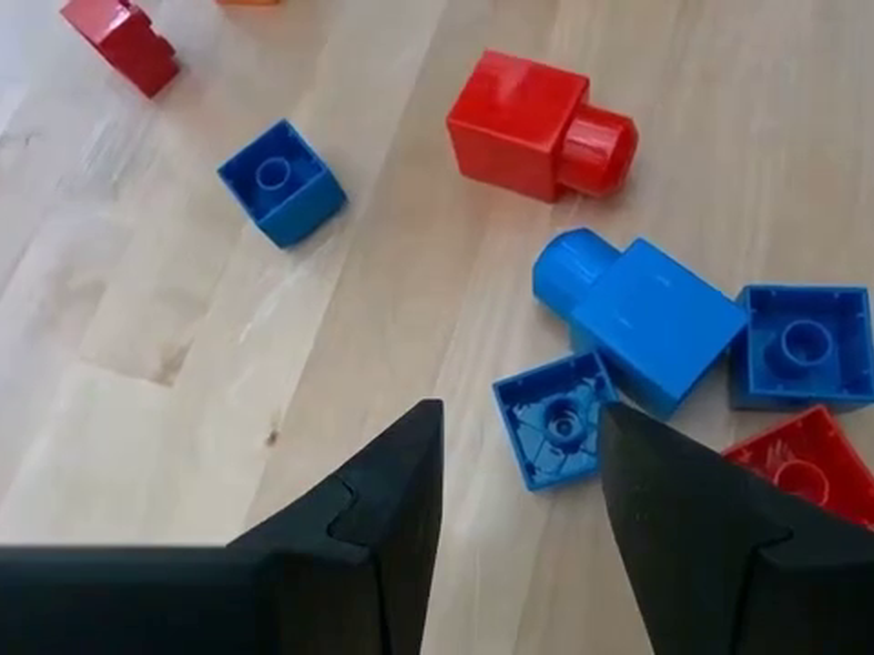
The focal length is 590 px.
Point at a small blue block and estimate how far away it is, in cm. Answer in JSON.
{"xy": [279, 179], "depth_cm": 21.5}
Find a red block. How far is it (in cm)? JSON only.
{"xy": [541, 144], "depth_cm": 18.3}
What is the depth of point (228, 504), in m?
0.194
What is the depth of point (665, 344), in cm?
15.6
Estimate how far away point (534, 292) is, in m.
0.184
